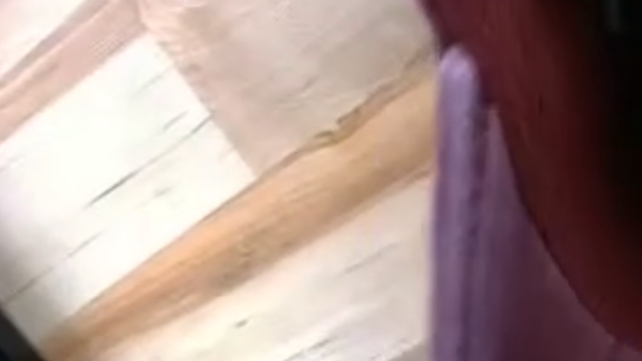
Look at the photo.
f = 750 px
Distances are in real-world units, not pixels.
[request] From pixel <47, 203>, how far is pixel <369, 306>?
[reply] 0.070 meters or so.
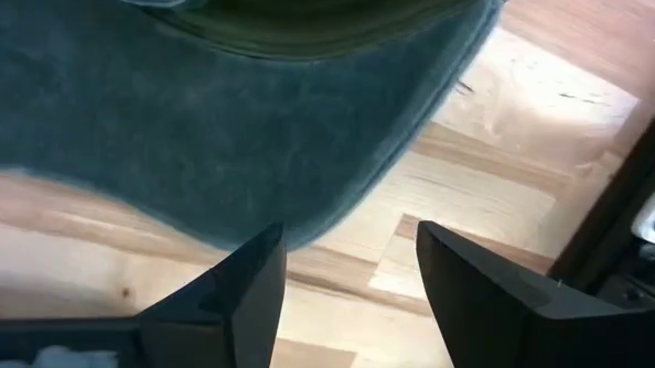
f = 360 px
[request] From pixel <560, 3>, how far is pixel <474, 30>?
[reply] 0.041 meters or so.
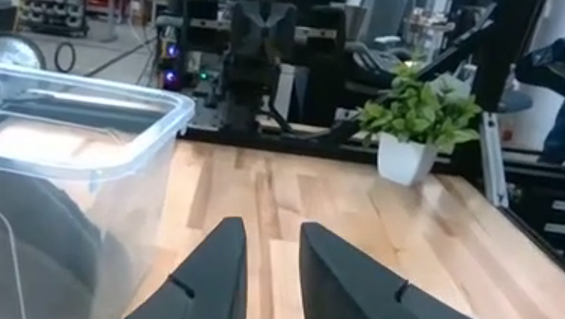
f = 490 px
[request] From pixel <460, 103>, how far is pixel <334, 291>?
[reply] 0.668 meters or so.
